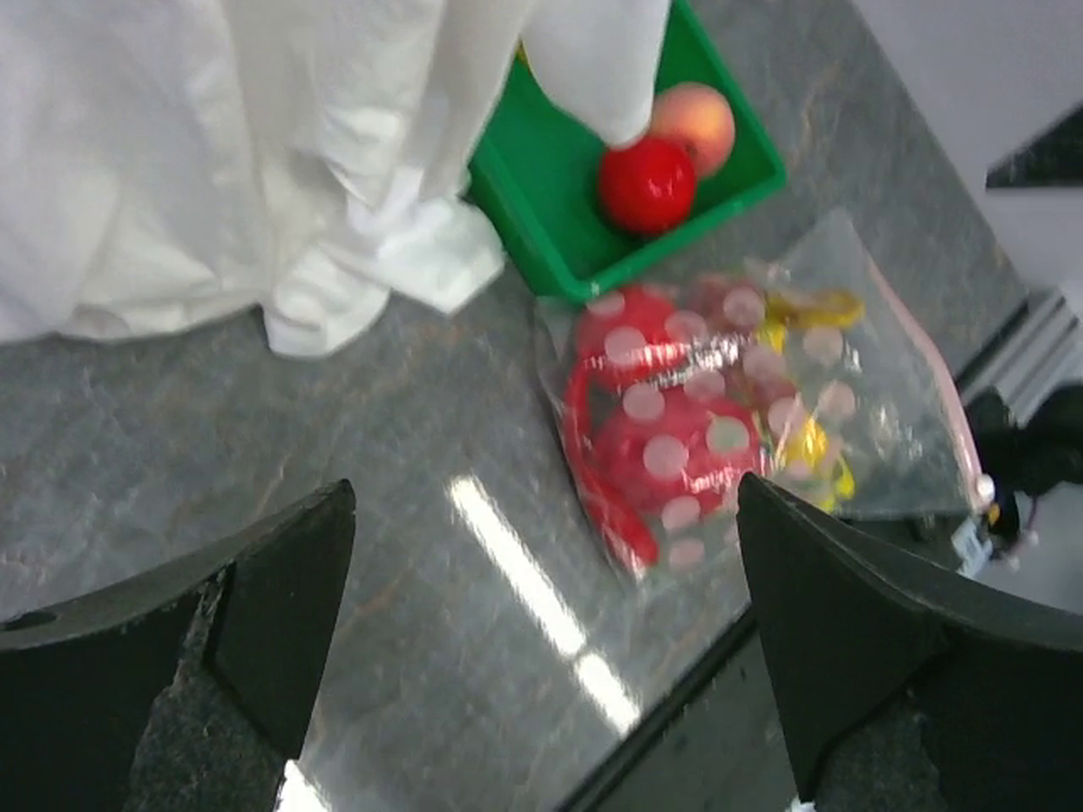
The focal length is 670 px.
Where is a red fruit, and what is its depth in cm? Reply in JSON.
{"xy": [645, 178], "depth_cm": 47.3}
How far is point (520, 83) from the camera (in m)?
0.525
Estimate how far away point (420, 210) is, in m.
0.440
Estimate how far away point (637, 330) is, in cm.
43.2
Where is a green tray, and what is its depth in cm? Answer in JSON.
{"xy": [535, 159], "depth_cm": 51.7}
